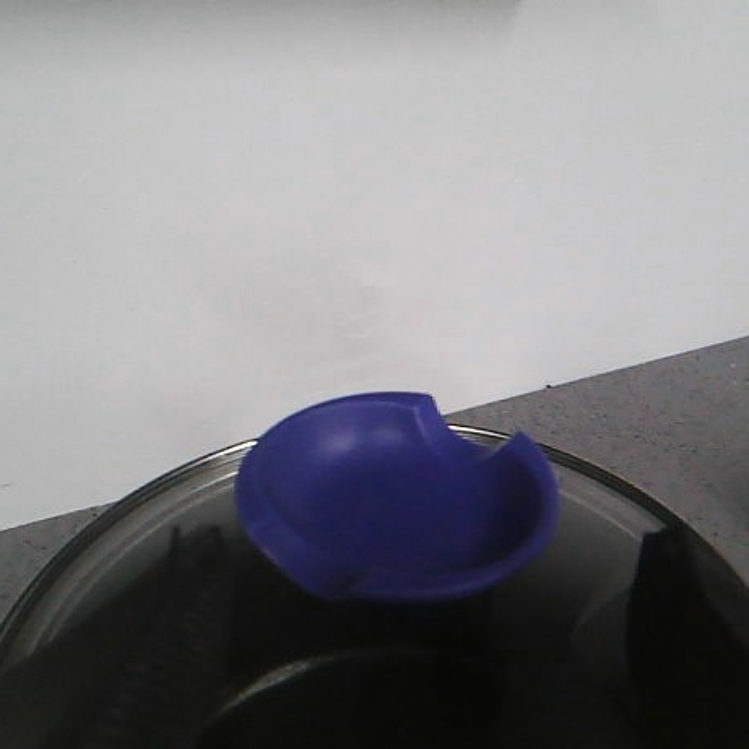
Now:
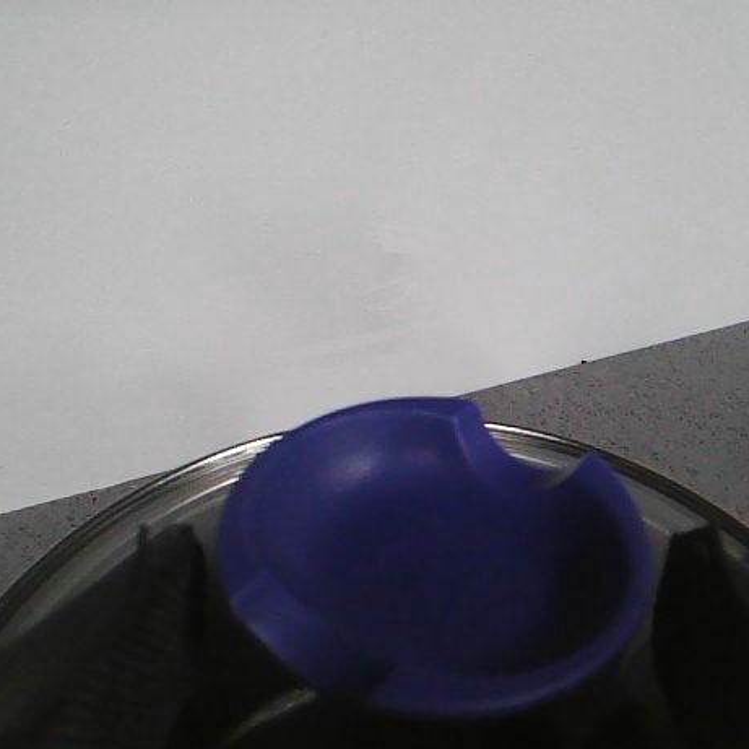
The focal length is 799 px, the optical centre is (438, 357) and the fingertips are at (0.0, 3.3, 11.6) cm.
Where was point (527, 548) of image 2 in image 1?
[470, 500]
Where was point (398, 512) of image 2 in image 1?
[372, 478]
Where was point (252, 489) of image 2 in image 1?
[259, 459]
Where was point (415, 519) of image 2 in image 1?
[384, 483]
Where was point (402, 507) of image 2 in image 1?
[374, 475]
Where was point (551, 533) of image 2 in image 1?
[488, 489]
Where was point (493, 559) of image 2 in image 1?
[444, 509]
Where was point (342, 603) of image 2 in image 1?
[329, 539]
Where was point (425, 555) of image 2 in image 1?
[392, 508]
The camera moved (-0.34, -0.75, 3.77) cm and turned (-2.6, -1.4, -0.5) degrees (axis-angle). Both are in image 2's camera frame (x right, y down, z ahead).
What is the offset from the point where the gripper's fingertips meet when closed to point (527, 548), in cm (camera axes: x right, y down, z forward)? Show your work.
In image 1: (470, 500)
Lens distortion: small
Without the rotation = (470, 500) rotated by (2.6, 1.4, 0.5) degrees = (488, 463)
Shift in y = 463 - 548 = -85 px
Pixels from centre = 463 - 357 = 106 px
Depth = (focal length · move down - pixels from centre · move ahead) / shift = (799 · (-0.75) - 106 · 3.77) / (-85) = (-599.25 - 399.62) / (-85) = -998.87 / (-85) = 11.8 cm
Right of the camera = (x - centre x) · depth / focal length = (527 - 438) · 11.8 / 799 = 1.3 cm
Down from the camera = (y - centre y) · depth / focal length = (548 - 357) · 11.8 / 799 = 2.8 cm
From the fingertips = (right, down, depth) - fingertips = (1.3, 2.8, 11.8) - (0.0, 3.3, 11.6) = (1.3, -0.5, 0.2) cm
Would closing now pinch that exact spot? yes
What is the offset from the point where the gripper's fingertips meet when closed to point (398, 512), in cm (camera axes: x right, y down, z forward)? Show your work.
In image 1: (372, 478)
Lens distortion: small
Without the rotation = (372, 478) rotated by (2.6, 1.4, 0.5) degrees = (391, 440)
Shift in y = 440 - 512 = -72 px
Pixels from centre = 440 - 357 = 83 px
Depth = (focal length · move down - pixels from centre · move ahead) / shift = (799 · (-0.75) - 83 · 3.77) / (-72) = (-599.25 - 312.91) / (-72) = -912.16 / (-72) = 12.7 cm
Right of the camera = (x - centre x) · depth / focal length = (398 - 438) · 12.7 / 799 = -0.6 cm
Down from the camera = (y - centre y) · depth / focal length = (512 - 357) · 12.7 / 799 = 2.5 cm
From the fingertips = (right, down, depth) - fingertips = (-0.6, 2.5, 12.7) - (0.0, 3.3, 11.6) = (-0.6, -0.8, 1.1) cm
Would closing now pinch that exact spot? maybe
